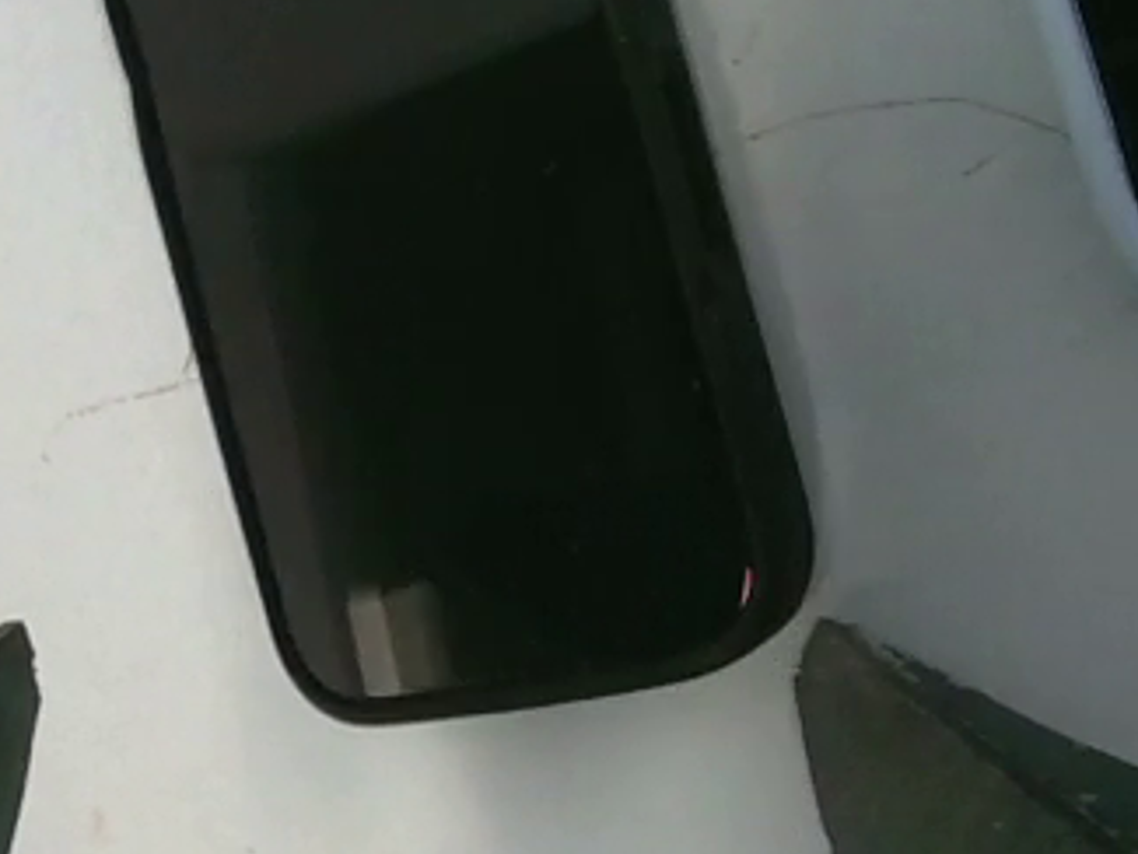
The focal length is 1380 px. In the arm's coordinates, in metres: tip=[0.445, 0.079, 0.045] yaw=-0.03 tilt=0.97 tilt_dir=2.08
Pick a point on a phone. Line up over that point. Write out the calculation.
Phone: pixel (435, 190)
Spot straight below the gripper: (522, 624)
Error right in the picture ≈ -0.011 m
Error up in the picture ≈ 0.052 m
Picture right, in the arm's axes = (cos(yaw), sin(yaw)) = (cos(-0.03), sin(-0.03)) = (1.000, -0.030)
Picture up, in the arm's axes = (-sin(yaw), cos(yaw)) = (0.030, 1.000)
Move = error right * picture right + error up * picture up = -0.011 * (1.000, -0.030) + 0.052 * (0.030, 1.000) = (-0.009, 0.052) m
Goal = tip + move = (0.445, 0.079) + (-0.009, 0.052) = (0.436, 0.131) m
Distance to move = sqrt((-0.009)^2 + 0.052^2) = 0.053 m
Lined up before the move (within 0.02 m)? 0.053 >= 0.02, so no
